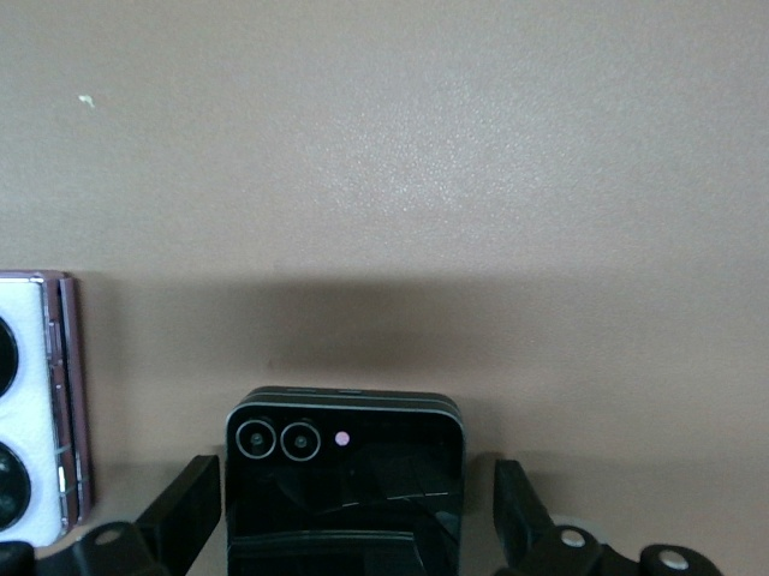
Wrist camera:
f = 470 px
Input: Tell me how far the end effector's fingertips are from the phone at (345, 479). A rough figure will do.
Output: Estimated at 3 centimetres.
